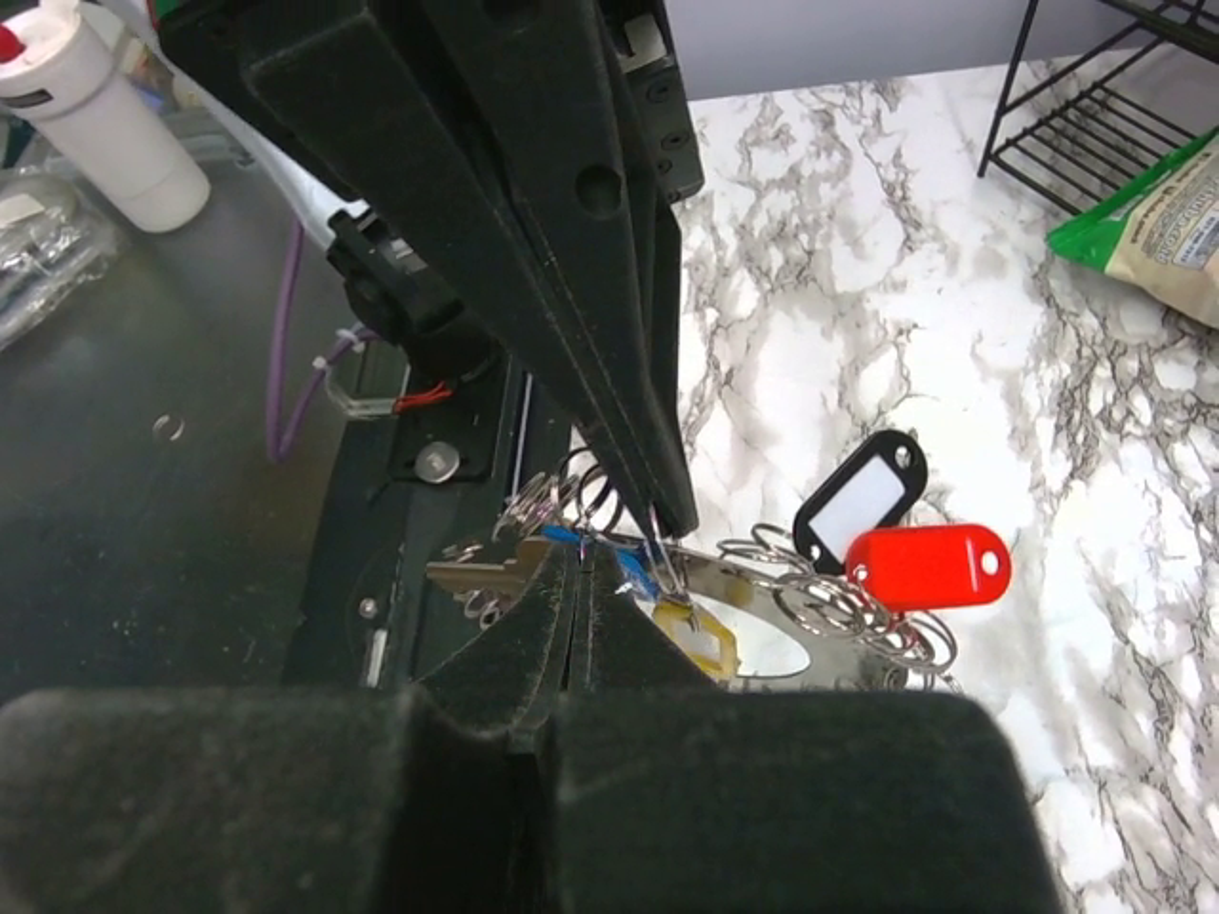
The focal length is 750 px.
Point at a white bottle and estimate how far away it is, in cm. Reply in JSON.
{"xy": [96, 124], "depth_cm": 57.0}
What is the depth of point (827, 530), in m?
0.198
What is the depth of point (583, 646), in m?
0.092
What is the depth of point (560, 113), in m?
0.114
